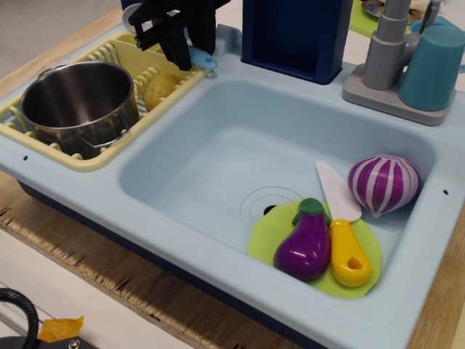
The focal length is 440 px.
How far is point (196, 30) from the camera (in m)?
0.420
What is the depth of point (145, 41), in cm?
37.6
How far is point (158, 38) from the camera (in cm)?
38.3
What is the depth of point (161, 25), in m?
0.379
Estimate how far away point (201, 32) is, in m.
0.415
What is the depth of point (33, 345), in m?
0.255
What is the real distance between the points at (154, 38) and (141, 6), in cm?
2.7
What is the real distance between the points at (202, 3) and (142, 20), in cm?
6.4
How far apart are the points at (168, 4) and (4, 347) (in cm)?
28.0
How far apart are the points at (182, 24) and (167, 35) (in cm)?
2.1
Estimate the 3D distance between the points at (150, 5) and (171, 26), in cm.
2.4
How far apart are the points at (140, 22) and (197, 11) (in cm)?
6.2
